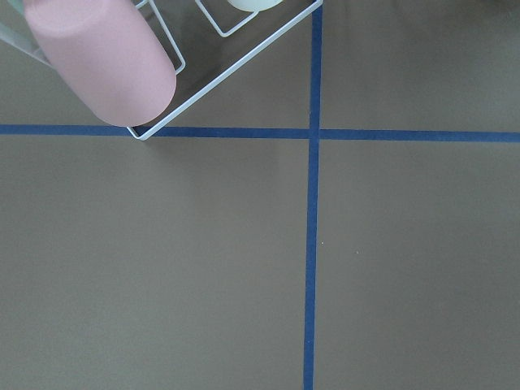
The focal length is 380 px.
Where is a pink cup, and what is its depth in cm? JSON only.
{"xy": [101, 46], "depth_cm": 23.8}
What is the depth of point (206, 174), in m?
0.38
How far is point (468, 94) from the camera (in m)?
0.36
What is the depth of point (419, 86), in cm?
36.4
